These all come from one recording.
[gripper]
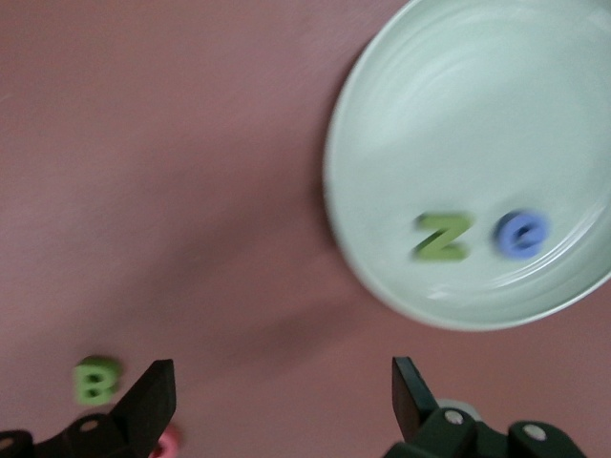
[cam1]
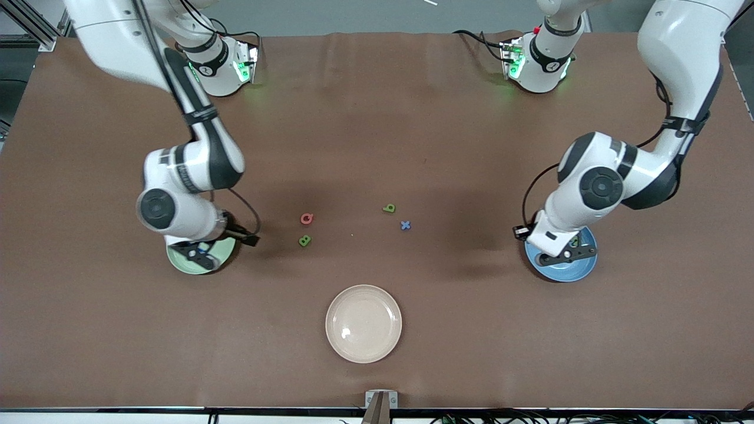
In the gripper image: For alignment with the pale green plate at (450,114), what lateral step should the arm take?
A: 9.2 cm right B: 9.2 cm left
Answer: A
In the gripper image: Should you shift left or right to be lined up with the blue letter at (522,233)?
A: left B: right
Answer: B
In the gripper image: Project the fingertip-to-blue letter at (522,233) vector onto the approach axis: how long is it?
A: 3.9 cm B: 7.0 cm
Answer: B
